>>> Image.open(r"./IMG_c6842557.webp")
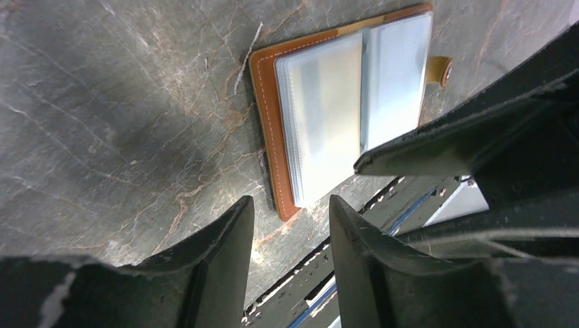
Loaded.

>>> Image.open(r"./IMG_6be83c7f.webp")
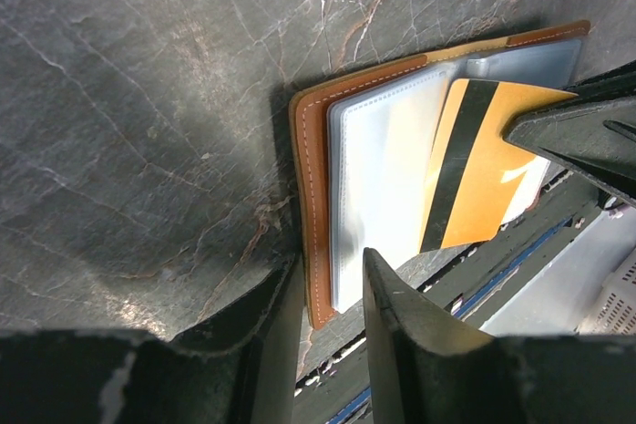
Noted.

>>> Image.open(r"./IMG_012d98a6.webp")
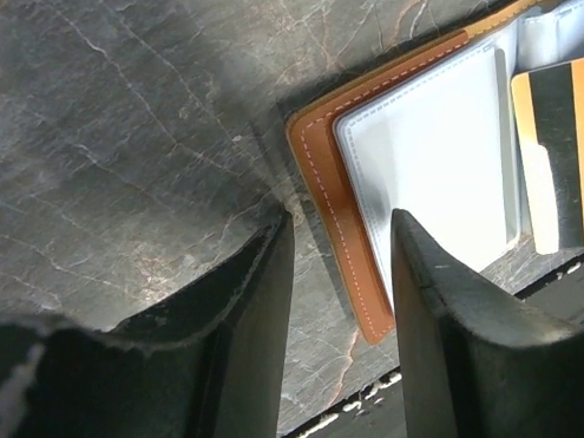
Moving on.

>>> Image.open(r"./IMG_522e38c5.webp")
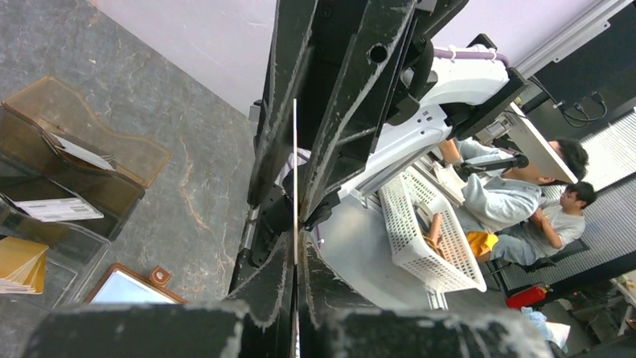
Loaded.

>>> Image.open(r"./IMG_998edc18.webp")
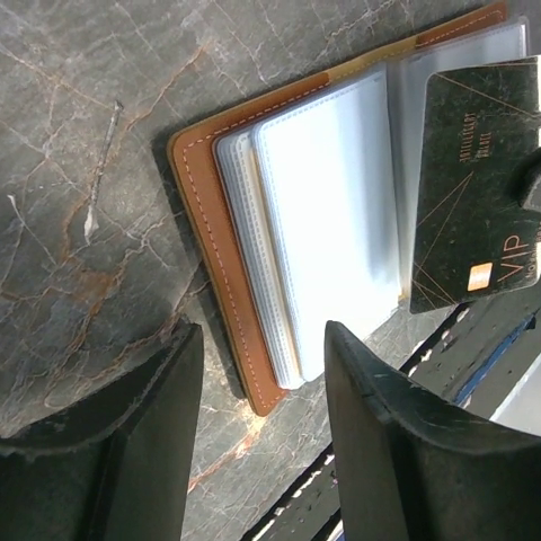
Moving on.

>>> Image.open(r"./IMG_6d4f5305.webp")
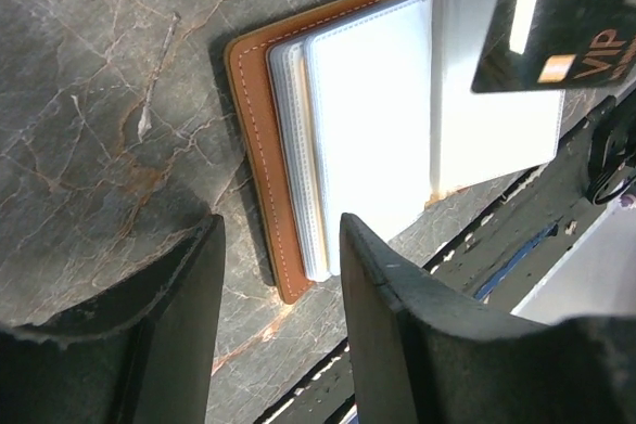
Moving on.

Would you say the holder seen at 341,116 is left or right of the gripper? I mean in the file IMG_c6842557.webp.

right

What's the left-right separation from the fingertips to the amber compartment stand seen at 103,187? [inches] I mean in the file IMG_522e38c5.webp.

left 8.8

